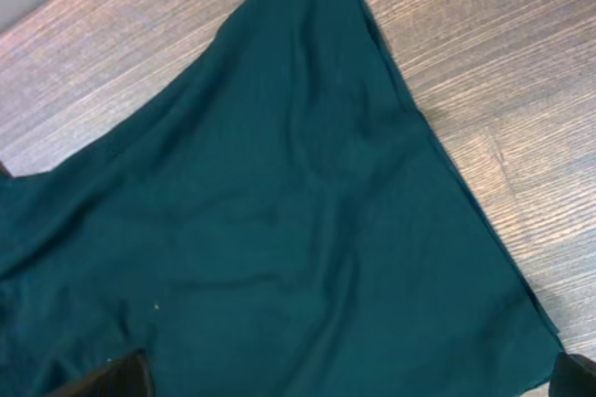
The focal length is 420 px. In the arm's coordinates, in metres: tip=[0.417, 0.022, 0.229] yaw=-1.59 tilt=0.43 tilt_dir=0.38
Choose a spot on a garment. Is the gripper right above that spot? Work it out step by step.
Garment: at (256, 240)
Where the gripper would land: (413, 253)
Offset right in the picture ~ -0.132 m
Offset up in the picture ~ 0.007 m
Picture right, in the arm's axes = (cos(yaw), sin(yaw)) = (cos(-1.59), sin(-1.59)) = (-0.019, -1.000)
Picture up, in the arm's axes = (-sin(yaw), cos(yaw)) = (1.000, -0.019)
Move = offset right * picture right + offset up * picture up = -0.132 * (-0.019, -1.000) + 0.007 * (1.000, -0.019) = (0.010, 0.132) m
Target = tip + move = (0.417, 0.022) + (0.010, 0.132) = (0.427, 0.154) m
Distance to move = sqrt(0.010**2 + 0.132**2) = 0.132 m
Lined up (within 0.02 m)? 0.132 >= 0.02, so no
